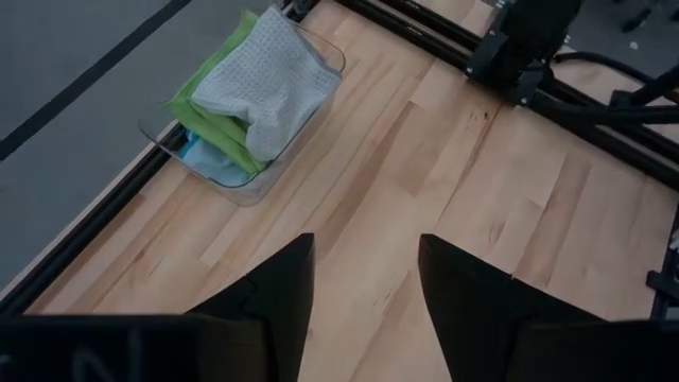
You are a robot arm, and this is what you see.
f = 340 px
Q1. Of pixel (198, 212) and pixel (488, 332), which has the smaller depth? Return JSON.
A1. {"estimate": "pixel (488, 332)"}

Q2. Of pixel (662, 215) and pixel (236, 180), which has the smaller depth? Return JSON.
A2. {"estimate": "pixel (236, 180)"}

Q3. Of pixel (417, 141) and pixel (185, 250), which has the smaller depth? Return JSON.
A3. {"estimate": "pixel (185, 250)"}

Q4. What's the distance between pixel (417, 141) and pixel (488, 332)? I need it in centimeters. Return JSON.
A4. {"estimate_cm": 51.8}

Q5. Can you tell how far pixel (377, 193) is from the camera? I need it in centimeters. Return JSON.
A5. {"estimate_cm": 52.4}

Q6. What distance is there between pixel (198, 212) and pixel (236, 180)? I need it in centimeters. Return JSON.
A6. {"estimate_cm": 6.9}

